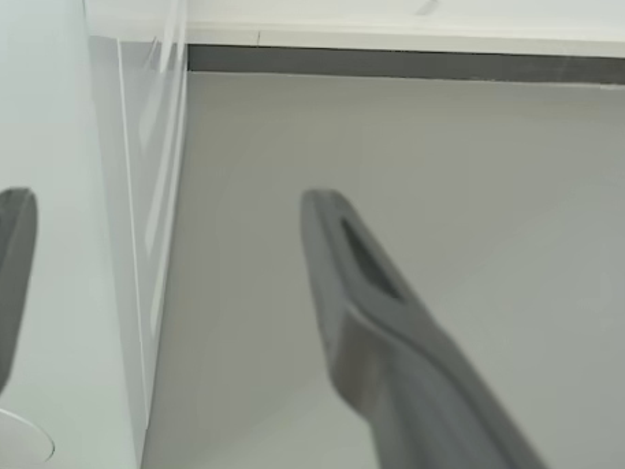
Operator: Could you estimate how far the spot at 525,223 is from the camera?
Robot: 30.8 inches.
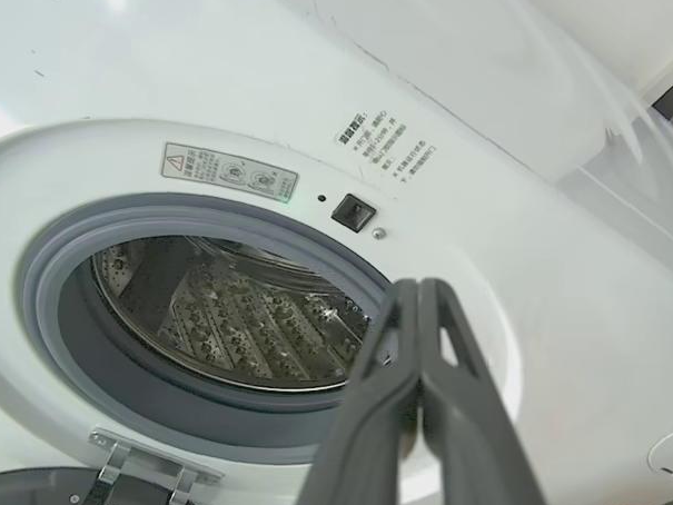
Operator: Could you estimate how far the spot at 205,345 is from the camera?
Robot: 30.6 inches.
